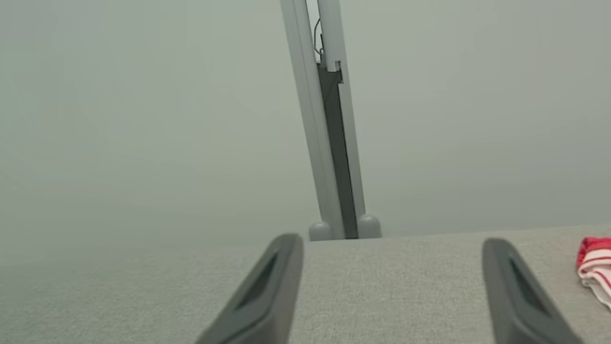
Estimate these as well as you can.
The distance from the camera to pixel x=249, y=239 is 85.6 cm.
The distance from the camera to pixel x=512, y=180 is 74.9 cm.
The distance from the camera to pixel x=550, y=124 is 70.9 cm.
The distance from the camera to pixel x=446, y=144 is 75.9 cm.
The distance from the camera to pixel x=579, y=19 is 66.1 cm.
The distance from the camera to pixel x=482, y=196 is 76.9 cm.
